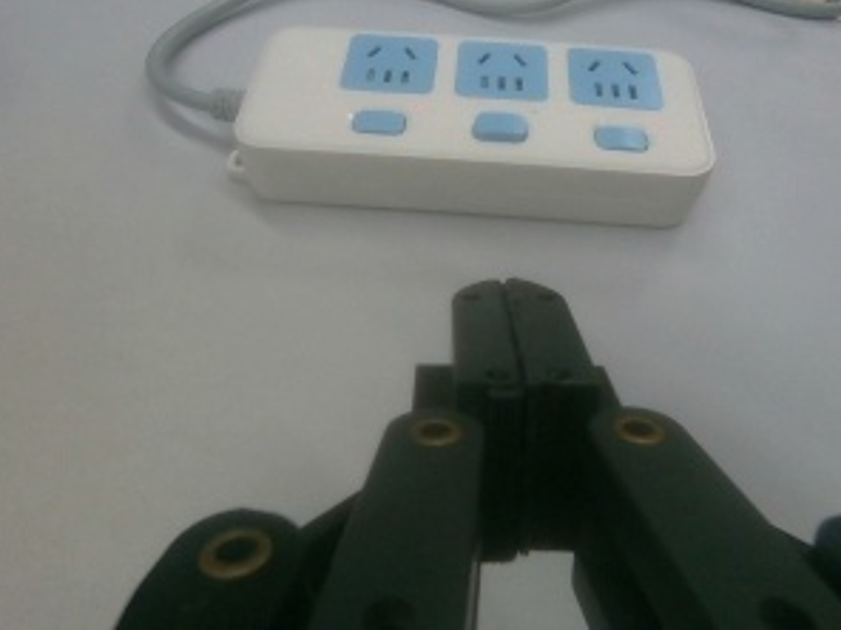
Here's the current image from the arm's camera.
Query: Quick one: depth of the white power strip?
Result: Looks like 216 mm.
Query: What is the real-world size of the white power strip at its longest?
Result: Around 163 mm long.
